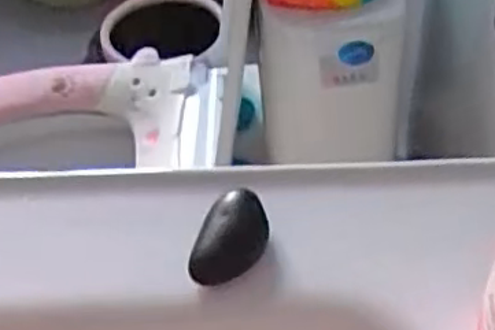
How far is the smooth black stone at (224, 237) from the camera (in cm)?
44.1
